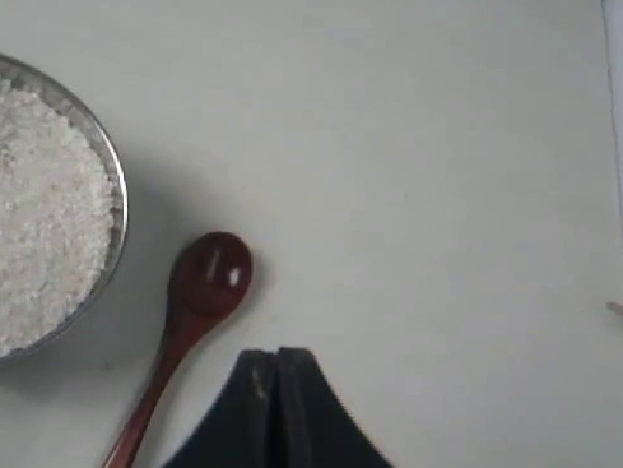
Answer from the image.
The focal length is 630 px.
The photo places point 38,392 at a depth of 29.5 cm.
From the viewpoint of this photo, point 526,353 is 43.9 cm away.
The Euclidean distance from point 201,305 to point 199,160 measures 9.2 cm.
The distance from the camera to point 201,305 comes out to 32.9 cm.
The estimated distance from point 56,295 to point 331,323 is 17.2 cm.
